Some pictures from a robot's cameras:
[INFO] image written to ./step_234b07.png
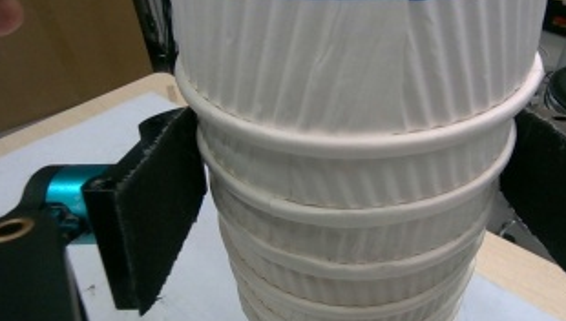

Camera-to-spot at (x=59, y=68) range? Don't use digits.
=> one thousand eight hundred twenty-six millimetres
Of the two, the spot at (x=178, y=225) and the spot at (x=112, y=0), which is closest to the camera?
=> the spot at (x=178, y=225)
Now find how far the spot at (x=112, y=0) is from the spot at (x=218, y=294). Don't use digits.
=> one thousand eight hundred one millimetres
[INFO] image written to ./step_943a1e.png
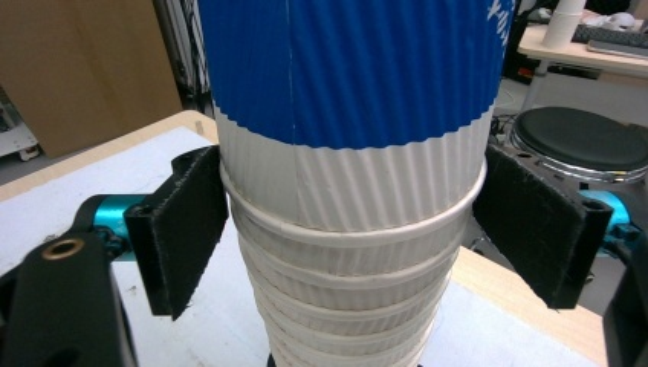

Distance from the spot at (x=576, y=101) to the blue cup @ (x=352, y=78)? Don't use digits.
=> one thousand seven hundred twenty-eight millimetres
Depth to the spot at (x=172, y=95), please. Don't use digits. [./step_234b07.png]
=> six hundred ninety-seven millimetres
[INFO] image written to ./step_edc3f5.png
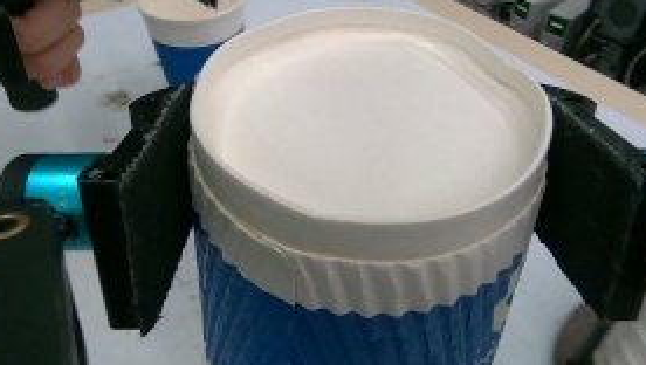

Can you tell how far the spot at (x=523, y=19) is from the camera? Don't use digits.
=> one thousand seven hundred seventy-three millimetres
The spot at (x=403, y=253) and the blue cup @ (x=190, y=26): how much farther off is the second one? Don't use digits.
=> two hundred seventy millimetres
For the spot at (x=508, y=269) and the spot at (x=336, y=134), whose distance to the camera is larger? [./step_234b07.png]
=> the spot at (x=508, y=269)
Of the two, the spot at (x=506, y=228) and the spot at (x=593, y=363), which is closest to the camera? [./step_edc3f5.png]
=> the spot at (x=506, y=228)
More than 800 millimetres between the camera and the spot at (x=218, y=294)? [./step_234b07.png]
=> no
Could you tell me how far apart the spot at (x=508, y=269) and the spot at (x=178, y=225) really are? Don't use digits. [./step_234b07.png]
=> three hundred eighty-five millimetres
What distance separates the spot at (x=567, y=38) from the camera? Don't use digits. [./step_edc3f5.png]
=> one thousand five hundred ninety-nine millimetres
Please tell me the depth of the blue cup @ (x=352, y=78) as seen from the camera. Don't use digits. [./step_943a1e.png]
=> fifty-five millimetres
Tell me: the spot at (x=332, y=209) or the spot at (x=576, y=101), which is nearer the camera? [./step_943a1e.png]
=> the spot at (x=332, y=209)
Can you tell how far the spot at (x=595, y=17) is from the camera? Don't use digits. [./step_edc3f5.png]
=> one thousand four hundred seventy millimetres
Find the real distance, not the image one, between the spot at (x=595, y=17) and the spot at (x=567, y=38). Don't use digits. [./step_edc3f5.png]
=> one hundred thirty-four millimetres
